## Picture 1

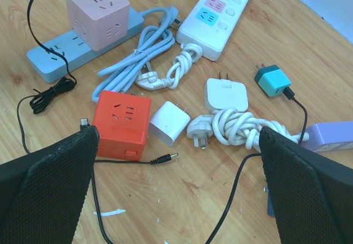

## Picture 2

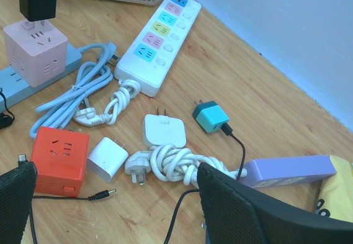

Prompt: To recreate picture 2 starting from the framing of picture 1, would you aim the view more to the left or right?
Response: right

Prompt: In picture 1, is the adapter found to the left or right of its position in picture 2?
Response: right

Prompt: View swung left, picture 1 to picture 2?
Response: no

